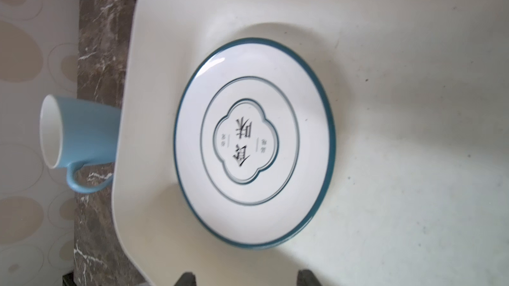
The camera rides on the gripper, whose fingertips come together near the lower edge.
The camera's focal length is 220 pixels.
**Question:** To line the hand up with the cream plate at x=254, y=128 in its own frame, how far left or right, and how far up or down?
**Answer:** right 9 millimeters, up 22 millimeters

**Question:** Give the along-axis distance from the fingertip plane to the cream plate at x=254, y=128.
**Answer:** roughly 131 millimeters

